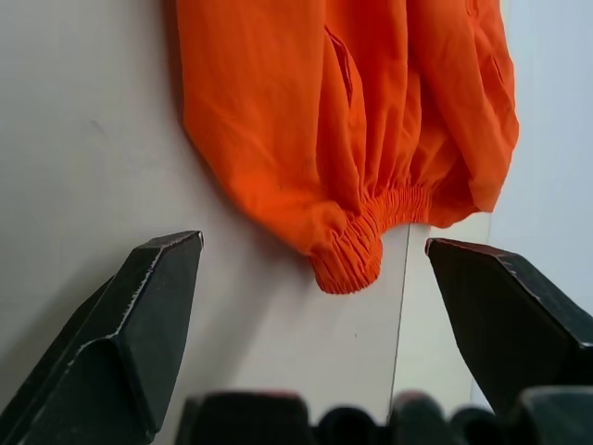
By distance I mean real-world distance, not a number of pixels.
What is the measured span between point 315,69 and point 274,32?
1.5cm

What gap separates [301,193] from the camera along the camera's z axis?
11.9cm

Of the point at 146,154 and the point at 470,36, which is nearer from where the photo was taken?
the point at 146,154

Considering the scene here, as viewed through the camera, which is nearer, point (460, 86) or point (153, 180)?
point (153, 180)

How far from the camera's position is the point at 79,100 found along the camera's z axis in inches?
3.37

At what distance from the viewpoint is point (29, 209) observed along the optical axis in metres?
0.080

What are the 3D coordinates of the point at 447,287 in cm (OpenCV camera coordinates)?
(4.0, 1.7, 9.4)

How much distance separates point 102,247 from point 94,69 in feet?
0.143

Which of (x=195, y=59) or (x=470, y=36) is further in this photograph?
(x=470, y=36)

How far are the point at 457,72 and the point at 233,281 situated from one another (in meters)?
0.143

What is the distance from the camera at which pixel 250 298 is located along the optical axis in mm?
139

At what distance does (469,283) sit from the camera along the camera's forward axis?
0.082 m

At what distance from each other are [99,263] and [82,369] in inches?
1.73

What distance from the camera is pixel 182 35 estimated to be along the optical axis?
0.095 metres

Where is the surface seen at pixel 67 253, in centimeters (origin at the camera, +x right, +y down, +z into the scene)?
(-5.4, 0.8, 8.7)

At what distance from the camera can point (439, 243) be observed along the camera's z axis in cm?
10.0

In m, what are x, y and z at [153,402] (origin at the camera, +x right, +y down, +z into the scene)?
(-0.025, 0.033, 0.066)

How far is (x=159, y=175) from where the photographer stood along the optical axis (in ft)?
0.340

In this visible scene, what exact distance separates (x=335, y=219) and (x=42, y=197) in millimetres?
84

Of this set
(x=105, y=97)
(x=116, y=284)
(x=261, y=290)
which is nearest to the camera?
(x=116, y=284)

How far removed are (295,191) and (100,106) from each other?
0.059 m

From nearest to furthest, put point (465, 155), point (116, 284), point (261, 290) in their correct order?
point (116, 284) < point (261, 290) < point (465, 155)

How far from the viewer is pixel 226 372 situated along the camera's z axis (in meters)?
0.131
